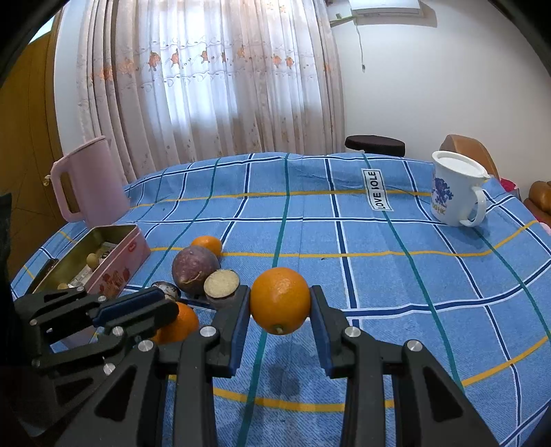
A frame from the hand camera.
Which lies at the greater depth: the white mug located at column 456, row 191 or the dark stool located at column 375, row 143? When the white mug located at column 456, row 191 and the dark stool located at column 375, row 143 are compared by camera distance, the farther is the dark stool.
Which lies at the greater depth: the spot at column 243, row 99 or the spot at column 363, row 146? When the spot at column 243, row 99 and the spot at column 363, row 146 are compared by camera distance, the farther is the spot at column 363, row 146.
Which lies at the greater depth: the spot at column 326, row 229 or the spot at column 268, row 65? When the spot at column 326, row 229 and the spot at column 268, row 65 are compared by camera distance, the farther is the spot at column 268, row 65.
